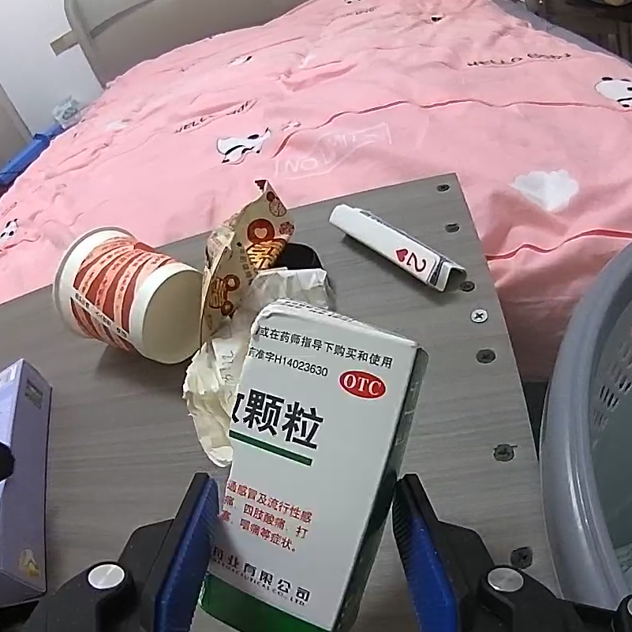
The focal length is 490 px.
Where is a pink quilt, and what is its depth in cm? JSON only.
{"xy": [399, 80], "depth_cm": 54.5}
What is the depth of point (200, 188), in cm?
57.1
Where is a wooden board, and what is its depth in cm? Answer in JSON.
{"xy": [118, 475], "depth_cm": 22.9}
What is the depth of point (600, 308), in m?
0.166
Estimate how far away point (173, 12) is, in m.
1.719
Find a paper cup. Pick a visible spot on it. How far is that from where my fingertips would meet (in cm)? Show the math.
Where the fingertips would meet: at (310, 498), depth: about 12.9 cm
Paper cup: at (123, 293), depth: about 23.3 cm
Forward = object depth - fingertip depth = 23.3 - 12.9 = 10.4 cm
Right of the fingertips: about -9.4 cm
Down from the fingertips: about -7.2 cm
Straight-line distance = sqrt(forward^2 + right^2 + down^2) = sqrt(10.4^2 + (-9.4)^2 + (-7.2)^2) = 15.8 cm
